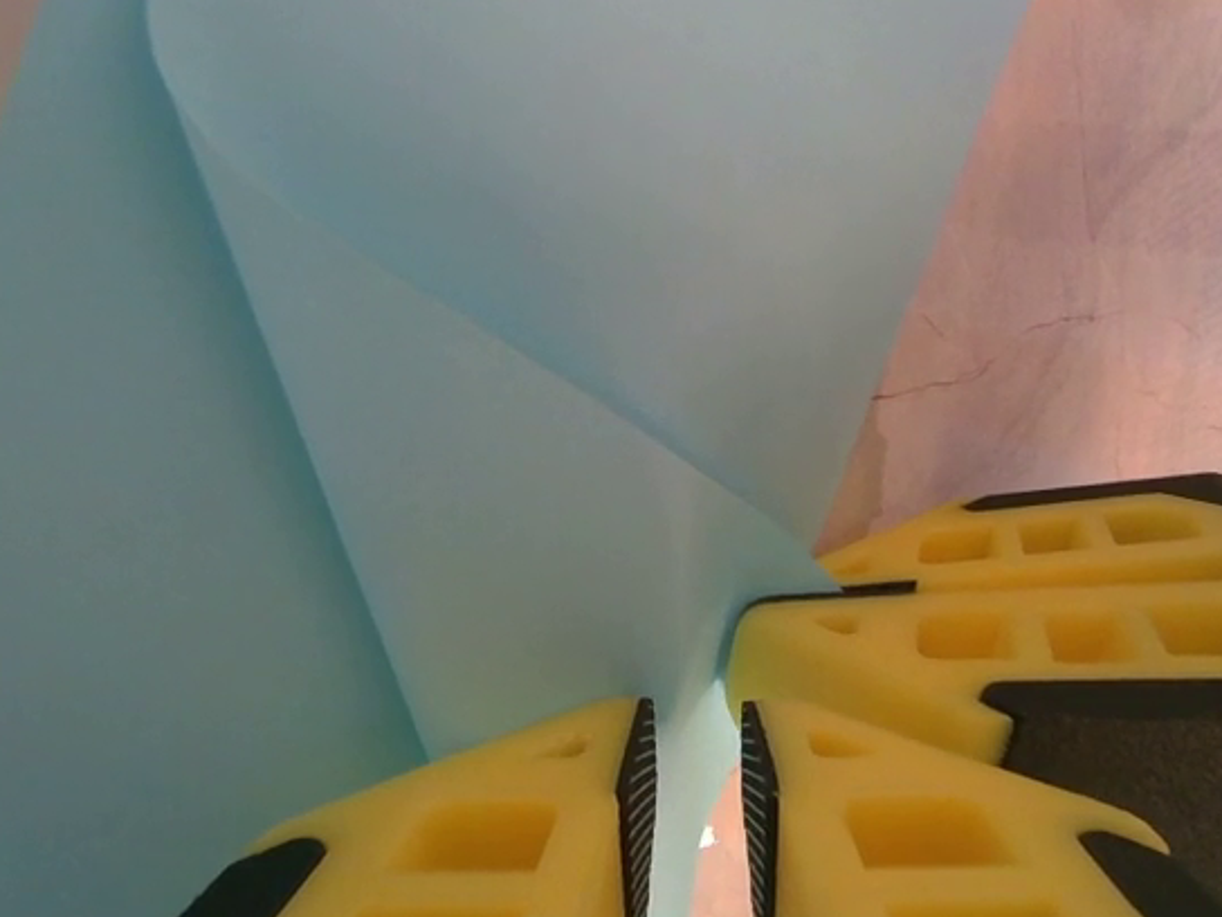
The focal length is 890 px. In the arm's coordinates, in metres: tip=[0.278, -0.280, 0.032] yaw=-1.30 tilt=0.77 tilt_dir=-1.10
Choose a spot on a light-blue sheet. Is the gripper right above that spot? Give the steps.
Light-blue sheet: at (571, 165)
Where the gripper would land: (616, 688)
Error right in the image ≈ -0.004 m
Error up in the image ≈ 0.058 m
Image right, in the arm's axes = (cos(yaw), sin(yaw)) = (cos(-1.30), sin(-1.30)) = (0.267, -0.964)
Image up, in the arm's axes = (-sin(yaw), cos(yaw)) = (0.964, 0.267)
Move = error right · image right + error up · image up = -0.004 · (0.267, -0.964) + 0.058 · (0.964, 0.267) = (0.055, 0.019) m
Target = tip + move = (0.278, -0.280) + (0.055, 0.019) = (0.333, -0.261) m
Distance to move = √(0.055² + 0.019²) = 0.058 m
Lined up (within 0.02 m)? 0.058 ≥ 0.02, so no
